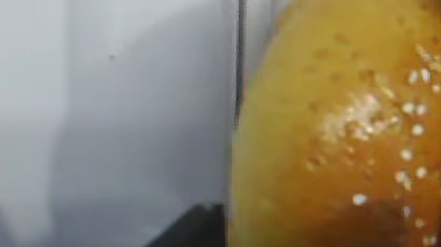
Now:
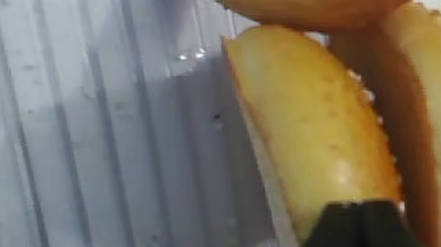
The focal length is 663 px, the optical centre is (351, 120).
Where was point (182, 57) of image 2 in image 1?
hidden
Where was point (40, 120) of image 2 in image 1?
hidden
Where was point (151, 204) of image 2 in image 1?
hidden
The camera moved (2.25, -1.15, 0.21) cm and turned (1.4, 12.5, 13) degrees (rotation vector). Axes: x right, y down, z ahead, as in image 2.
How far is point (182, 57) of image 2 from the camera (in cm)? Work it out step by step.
Match in image 1: hidden, so can't triangulate
Estimated depth ≈ 20.0 cm
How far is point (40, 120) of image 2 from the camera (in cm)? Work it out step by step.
Match in image 1: hidden, so can't triangulate
Estimated depth ≈ 18.0 cm
